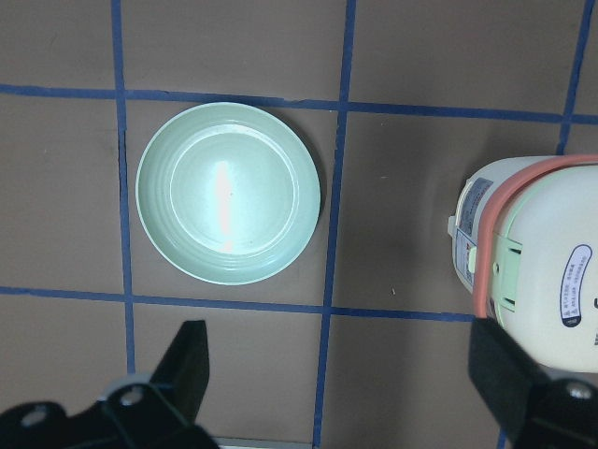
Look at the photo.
Q: Depth of pixel x=447, y=309 from the viewer? Roughly is fine.
A: Roughly 51 cm.
Q: What's the depth of pixel x=75, y=65 in this frame? Roughly is fine.
A: It's roughly 47 cm from the lens.
Q: Which of pixel x=403, y=87 and pixel x=569, y=283 is at the front, depth-wise?
A: Pixel x=569, y=283.
Q: How far is pixel x=325, y=216 from me, looking through this camera? Roughly is fine.
A: About 49 cm.
Q: I'm checking: pixel x=167, y=32 further than 90 cm from the camera?
A: no
Q: Checking: how far is pixel x=178, y=127 from my camera right now? Roughly is fine.
A: That's 47 cm.
